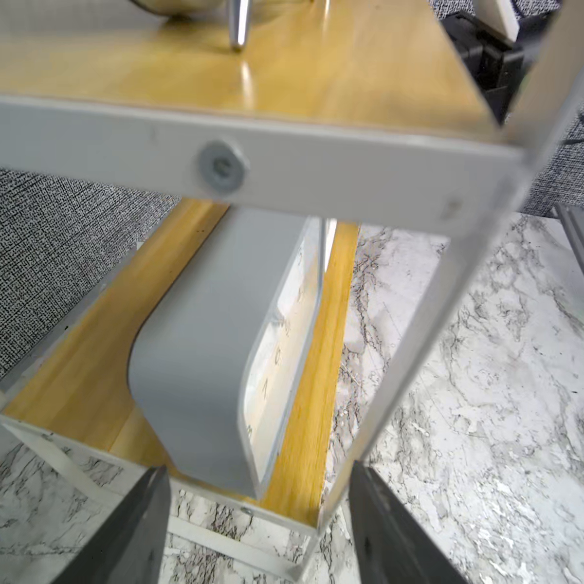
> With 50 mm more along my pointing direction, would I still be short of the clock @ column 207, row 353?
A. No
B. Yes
A. No
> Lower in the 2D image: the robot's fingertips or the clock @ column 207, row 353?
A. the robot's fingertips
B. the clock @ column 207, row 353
A. the robot's fingertips
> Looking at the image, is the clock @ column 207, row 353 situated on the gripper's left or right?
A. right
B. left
B. left
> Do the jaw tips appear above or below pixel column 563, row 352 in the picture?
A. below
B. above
A. below
